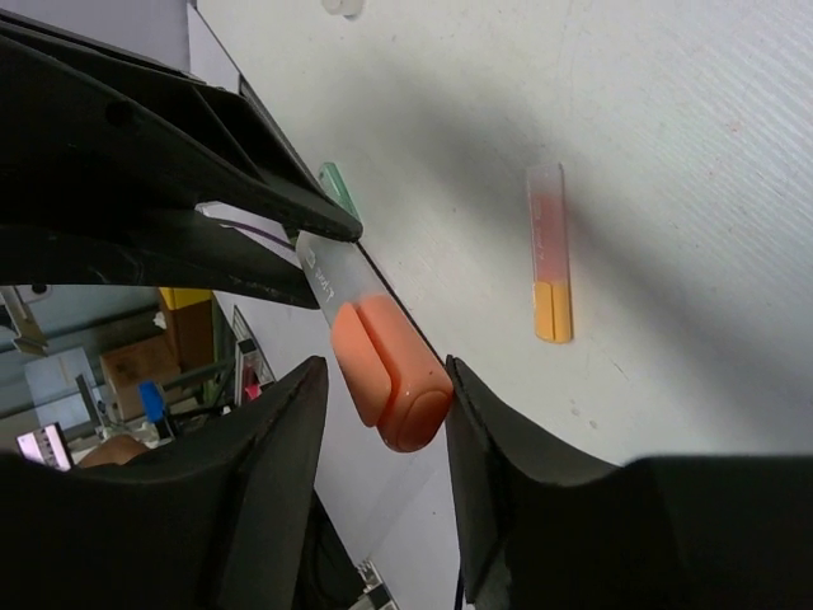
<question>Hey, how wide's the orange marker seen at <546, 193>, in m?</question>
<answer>About 0.021m across.</answer>
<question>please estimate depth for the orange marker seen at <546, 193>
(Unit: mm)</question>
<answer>317mm, roughly.</answer>
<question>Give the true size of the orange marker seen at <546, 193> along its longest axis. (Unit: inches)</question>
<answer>Roughly 4.5in.</answer>
